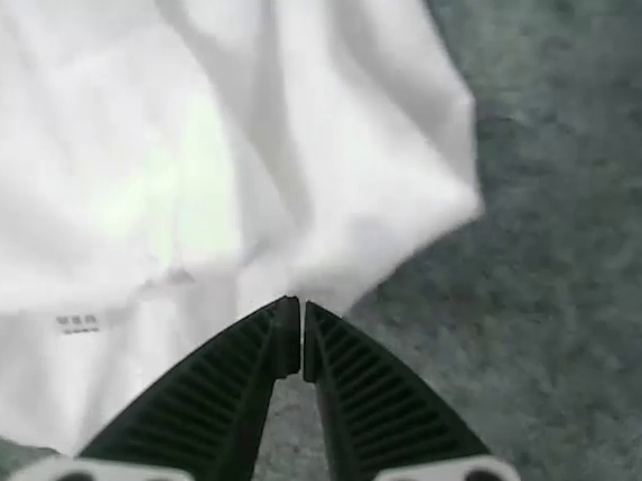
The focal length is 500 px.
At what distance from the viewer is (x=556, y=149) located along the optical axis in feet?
0.470

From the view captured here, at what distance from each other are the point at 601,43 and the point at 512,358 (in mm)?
99

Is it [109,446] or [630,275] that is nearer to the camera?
[109,446]

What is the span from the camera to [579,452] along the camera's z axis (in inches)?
7.17

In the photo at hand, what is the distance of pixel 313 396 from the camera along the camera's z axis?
17.1 cm

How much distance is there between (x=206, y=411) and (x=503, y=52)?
0.115m

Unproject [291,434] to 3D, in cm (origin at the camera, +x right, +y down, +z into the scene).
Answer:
(-1.0, 6.7, 17.7)

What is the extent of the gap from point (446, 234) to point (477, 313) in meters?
0.030

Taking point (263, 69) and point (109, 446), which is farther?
point (263, 69)

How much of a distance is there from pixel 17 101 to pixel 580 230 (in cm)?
16.4

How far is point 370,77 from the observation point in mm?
126

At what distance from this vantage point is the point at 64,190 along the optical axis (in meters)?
0.137

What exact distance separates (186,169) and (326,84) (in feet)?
0.143

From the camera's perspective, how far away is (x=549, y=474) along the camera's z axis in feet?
0.609

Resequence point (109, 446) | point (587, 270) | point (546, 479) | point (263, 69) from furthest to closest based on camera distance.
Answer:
point (546, 479)
point (587, 270)
point (263, 69)
point (109, 446)

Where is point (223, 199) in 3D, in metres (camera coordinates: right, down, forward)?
(-0.026, -0.011, 0.136)

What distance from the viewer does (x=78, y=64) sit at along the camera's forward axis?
0.133 meters

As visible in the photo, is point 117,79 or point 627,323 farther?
point 627,323

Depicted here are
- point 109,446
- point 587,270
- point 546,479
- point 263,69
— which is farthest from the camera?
point 546,479

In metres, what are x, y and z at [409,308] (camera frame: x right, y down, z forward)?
(0.028, 0.022, 0.161)

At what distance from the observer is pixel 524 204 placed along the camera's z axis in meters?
0.149

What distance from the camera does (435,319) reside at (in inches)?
6.38

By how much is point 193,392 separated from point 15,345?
8.6 centimetres
